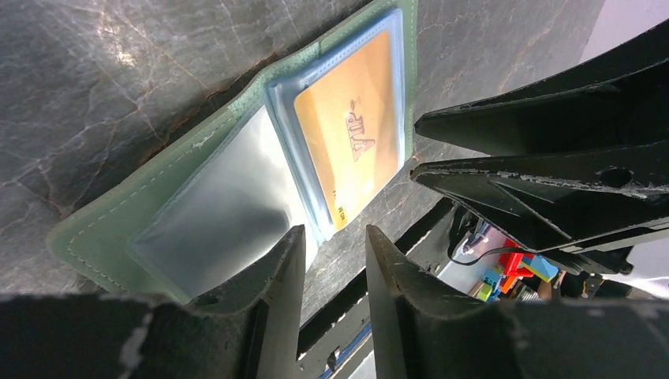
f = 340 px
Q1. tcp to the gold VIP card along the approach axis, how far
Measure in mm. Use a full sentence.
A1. The fingertips would draw level with the gold VIP card after a forward move of 35 mm.

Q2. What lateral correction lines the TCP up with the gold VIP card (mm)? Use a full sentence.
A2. The side-to-side move that centers the gripper on the gold VIP card is 4 mm to the right.

